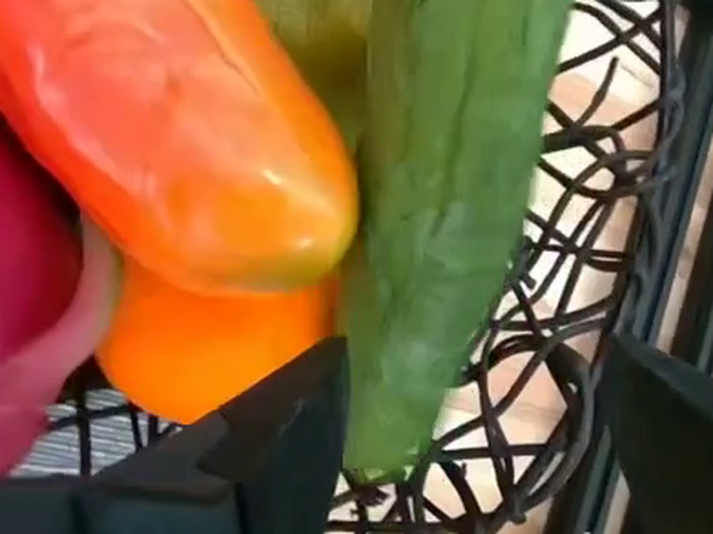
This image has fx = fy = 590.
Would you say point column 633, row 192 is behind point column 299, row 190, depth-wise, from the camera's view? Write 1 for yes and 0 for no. 1
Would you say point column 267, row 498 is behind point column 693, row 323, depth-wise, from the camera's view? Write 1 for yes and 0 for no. 0
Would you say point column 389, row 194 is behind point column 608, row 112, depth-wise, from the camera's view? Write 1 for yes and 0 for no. 0
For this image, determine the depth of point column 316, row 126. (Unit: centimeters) Around 10.9cm.
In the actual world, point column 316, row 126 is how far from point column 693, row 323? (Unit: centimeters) I get 27.9cm.
